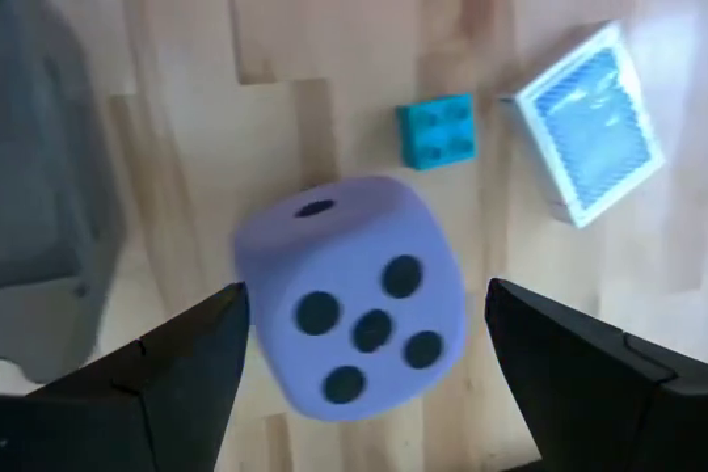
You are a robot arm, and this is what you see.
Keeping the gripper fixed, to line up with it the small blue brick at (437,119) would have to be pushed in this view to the left.
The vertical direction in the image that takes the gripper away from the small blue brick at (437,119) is down.
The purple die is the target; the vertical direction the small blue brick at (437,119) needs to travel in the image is down.
